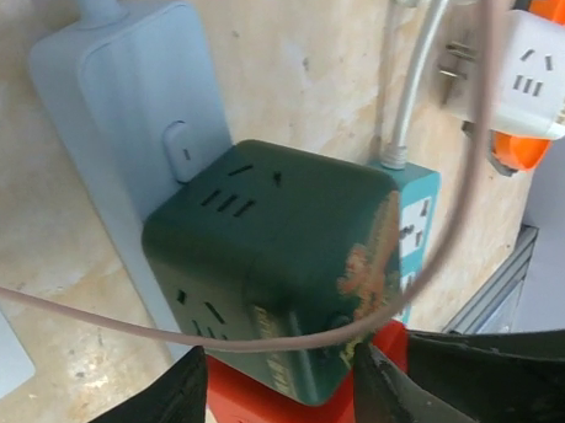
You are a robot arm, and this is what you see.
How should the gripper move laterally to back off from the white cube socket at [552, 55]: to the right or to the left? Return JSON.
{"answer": "left"}
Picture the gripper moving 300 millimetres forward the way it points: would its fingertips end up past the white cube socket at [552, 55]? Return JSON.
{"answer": true}
